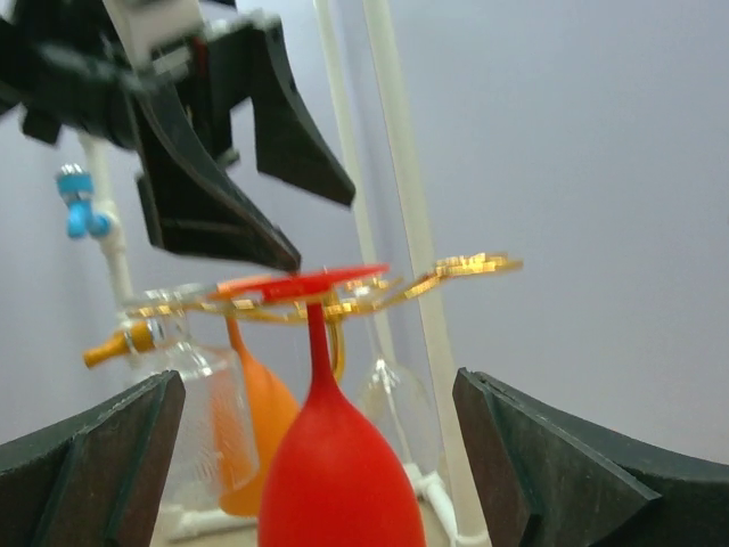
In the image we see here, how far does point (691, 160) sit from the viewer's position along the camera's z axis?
58.0 cm

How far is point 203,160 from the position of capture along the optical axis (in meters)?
0.241

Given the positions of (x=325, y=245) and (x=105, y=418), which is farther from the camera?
(x=325, y=245)

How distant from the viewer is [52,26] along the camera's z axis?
282 millimetres

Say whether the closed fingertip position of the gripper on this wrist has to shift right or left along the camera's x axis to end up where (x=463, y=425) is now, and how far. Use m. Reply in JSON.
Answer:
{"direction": "right", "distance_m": 0.041}

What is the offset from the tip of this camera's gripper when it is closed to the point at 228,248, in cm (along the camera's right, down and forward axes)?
(-6.4, -4.2, 12.9)

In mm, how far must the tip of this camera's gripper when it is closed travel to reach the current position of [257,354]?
884

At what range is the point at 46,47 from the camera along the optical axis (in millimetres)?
282

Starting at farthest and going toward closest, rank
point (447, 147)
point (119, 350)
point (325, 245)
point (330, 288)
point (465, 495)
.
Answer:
point (325, 245) > point (447, 147) > point (119, 350) > point (465, 495) > point (330, 288)

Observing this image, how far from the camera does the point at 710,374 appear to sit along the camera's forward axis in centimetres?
59.6

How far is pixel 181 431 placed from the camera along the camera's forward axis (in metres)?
0.258

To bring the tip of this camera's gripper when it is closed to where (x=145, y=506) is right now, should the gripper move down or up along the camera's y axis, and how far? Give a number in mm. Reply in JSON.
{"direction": "down", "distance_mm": 26}

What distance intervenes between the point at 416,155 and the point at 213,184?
0.293m

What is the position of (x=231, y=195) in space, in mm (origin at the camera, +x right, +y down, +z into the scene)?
(-69, -40, 252)

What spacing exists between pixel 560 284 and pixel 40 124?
0.624m

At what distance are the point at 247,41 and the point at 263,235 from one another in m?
0.119

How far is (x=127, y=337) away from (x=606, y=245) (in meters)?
0.598

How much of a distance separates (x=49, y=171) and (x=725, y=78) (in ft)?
2.928

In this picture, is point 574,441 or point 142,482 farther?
point 142,482

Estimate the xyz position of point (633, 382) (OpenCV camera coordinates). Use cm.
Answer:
(33.9, 13.8, 64.8)

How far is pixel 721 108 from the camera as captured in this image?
557mm

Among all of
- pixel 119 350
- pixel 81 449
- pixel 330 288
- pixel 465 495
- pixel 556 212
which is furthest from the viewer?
pixel 556 212

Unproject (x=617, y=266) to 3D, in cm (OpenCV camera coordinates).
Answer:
(31.6, -0.9, 64.4)

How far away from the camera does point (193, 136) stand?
0.238 m

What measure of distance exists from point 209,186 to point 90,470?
0.183 m

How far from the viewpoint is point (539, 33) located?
66.7 centimetres

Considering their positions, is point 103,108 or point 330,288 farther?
point 103,108
